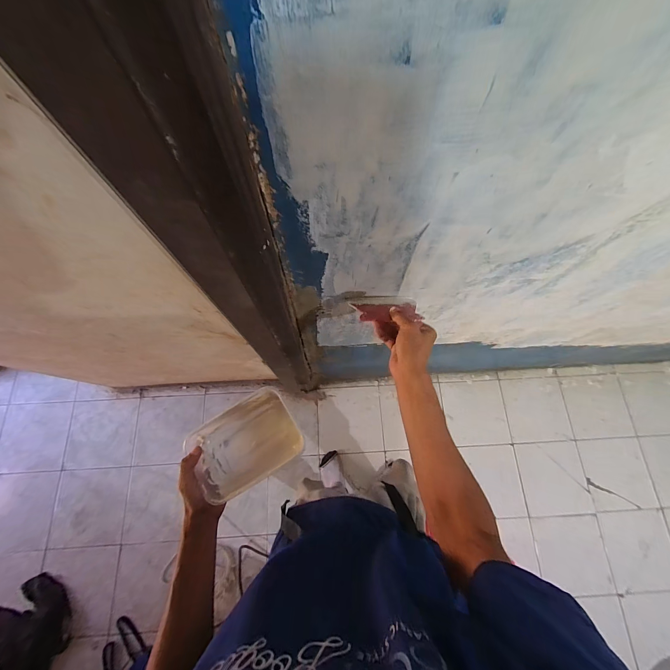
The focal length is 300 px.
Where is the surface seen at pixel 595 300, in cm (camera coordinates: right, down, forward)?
(56.7, -7.5, 65.5)

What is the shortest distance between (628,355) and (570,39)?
1759 millimetres

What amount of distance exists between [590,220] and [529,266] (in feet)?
0.368

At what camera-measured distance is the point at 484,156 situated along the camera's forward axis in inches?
11.23

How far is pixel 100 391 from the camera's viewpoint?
1516 millimetres

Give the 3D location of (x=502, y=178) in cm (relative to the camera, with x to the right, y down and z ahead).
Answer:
(17.3, -16.2, 31.2)

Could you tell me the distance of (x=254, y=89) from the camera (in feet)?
0.716

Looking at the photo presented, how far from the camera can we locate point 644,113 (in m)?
0.252

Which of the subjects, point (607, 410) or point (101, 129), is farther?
point (607, 410)

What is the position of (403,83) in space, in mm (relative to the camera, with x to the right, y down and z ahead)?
(50, -184, 220)

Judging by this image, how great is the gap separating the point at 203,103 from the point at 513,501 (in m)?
1.742

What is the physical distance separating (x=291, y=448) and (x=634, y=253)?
2.080 feet

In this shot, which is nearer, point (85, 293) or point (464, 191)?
point (464, 191)

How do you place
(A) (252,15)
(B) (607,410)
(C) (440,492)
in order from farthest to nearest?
1. (B) (607,410)
2. (C) (440,492)
3. (A) (252,15)

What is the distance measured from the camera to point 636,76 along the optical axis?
0.224 m

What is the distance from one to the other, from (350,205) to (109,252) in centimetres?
34.2

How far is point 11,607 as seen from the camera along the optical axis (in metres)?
1.212

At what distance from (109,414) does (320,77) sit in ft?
5.677

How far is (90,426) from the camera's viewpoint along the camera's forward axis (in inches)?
56.41

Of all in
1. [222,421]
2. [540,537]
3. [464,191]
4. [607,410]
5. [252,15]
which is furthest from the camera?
[607,410]

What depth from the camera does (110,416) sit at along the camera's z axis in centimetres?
144.5

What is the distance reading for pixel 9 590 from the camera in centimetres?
124.0

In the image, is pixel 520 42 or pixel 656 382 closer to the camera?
pixel 520 42
